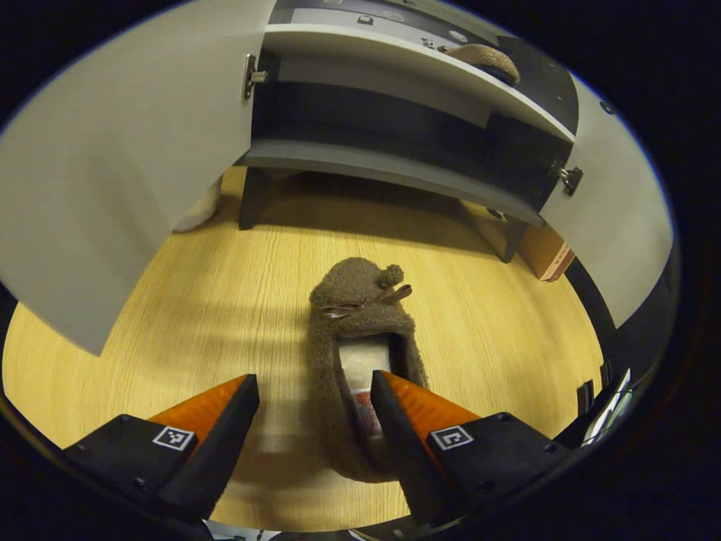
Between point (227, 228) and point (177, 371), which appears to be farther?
point (227, 228)

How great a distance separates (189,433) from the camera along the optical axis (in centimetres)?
5.2

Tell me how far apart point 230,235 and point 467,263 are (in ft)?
1.110

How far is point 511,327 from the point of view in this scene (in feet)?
0.936

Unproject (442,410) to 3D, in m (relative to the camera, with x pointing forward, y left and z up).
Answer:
(0.093, -0.044, -0.075)

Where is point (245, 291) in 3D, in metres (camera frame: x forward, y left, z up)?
(0.214, 0.111, -0.023)

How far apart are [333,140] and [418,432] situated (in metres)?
0.328

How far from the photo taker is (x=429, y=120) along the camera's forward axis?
0.367 metres

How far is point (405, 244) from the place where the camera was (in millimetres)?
332

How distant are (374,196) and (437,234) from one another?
131 millimetres

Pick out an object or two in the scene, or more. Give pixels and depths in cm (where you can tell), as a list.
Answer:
- shoe cabinet (390, 128): 37.5 cm
- wooden floor (194, 315): 17.8 cm
- small cardboard box (547, 255)
- brown fuzzy slipper (360, 330)

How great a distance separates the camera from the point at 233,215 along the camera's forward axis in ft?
0.928

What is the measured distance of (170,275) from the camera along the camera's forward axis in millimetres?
196

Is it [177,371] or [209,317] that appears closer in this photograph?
[177,371]

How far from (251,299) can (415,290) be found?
181mm

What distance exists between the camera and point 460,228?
0.421m

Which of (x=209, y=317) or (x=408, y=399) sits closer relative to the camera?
(x=408, y=399)

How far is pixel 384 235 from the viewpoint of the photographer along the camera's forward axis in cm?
33.2
